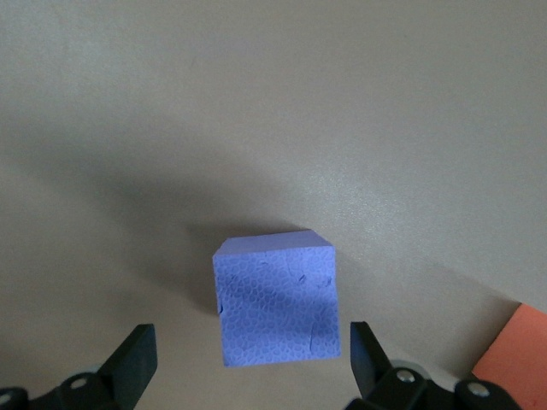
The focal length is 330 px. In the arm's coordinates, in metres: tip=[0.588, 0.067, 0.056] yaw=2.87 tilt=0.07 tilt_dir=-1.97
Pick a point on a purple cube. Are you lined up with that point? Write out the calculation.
Purple cube: pixel (277, 296)
Spot straight below the gripper: (253, 324)
Offset right in the image ≈ 0.012 m
Offset up in the image ≈ 0.014 m
Image right, in the arm's axes = (cos(yaw), sin(yaw)) = (cos(2.87), sin(2.87)) = (-0.963, 0.268)
Image up, in the arm's axes = (-sin(yaw), cos(yaw)) = (-0.268, -0.963)
Move = offset right × image right + offset up × image up = 0.012 × (-0.963, 0.268) + 0.014 × (-0.268, -0.963) = (-0.015, -0.010) m
New position = tip + move = (0.588, 0.067) + (-0.015, -0.010) = (0.573, 0.057) m
Distance to move = √((-0.015)² + (-0.010)²) = 0.018 m
Lined up (within 0.02 m)? 0.018 < 0.02, so yes
